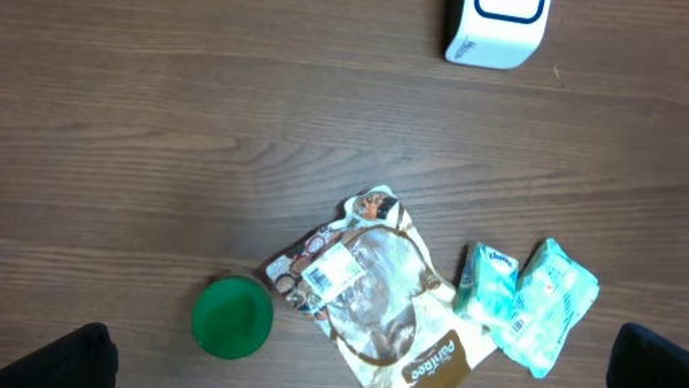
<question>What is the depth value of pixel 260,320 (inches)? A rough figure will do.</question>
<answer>14 inches, roughly.</answer>
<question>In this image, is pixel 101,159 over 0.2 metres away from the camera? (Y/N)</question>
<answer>Y</answer>
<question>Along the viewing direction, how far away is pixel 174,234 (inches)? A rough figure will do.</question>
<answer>Approximately 17 inches.</answer>
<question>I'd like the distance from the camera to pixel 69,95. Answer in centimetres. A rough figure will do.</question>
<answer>The depth is 43 centimetres.</answer>
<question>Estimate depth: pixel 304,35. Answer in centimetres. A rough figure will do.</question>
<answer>Close to 47 centimetres.</answer>
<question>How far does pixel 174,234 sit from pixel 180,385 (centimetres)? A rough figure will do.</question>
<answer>15 centimetres</answer>
